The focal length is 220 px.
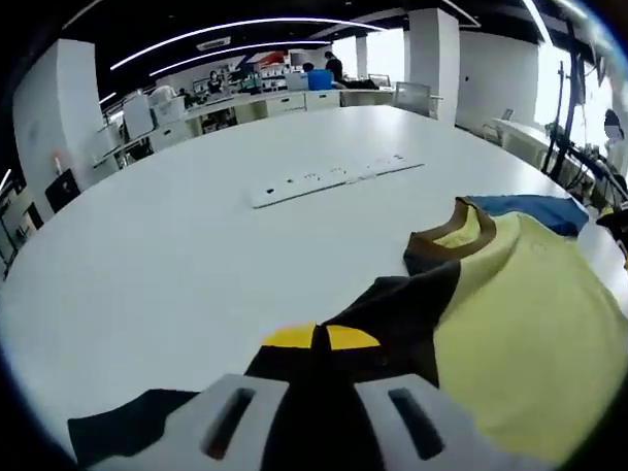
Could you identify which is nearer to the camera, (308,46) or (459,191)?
(459,191)

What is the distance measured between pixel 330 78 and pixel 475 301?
256.8 cm

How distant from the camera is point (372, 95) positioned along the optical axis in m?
2.362

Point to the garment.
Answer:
(524, 332)

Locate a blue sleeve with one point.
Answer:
[535, 209]

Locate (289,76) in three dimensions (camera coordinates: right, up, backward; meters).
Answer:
(-0.322, 1.994, -2.200)

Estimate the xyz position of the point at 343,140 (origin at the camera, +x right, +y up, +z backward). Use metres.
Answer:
(0.064, 0.204, -0.436)

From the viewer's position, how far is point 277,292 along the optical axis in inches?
6.49

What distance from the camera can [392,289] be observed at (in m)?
0.126

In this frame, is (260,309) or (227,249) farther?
(227,249)

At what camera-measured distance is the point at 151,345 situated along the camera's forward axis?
123 mm

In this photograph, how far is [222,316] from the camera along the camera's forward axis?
14.8 cm

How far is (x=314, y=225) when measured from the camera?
0.738 feet

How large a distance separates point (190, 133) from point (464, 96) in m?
5.112

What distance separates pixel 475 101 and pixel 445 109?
3.189 feet

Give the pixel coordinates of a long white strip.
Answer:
(334, 179)

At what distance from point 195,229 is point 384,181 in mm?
256

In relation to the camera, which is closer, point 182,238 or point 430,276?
point 430,276

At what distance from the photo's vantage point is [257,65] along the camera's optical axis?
403.1cm

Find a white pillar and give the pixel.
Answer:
[65,104]

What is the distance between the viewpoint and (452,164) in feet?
1.113
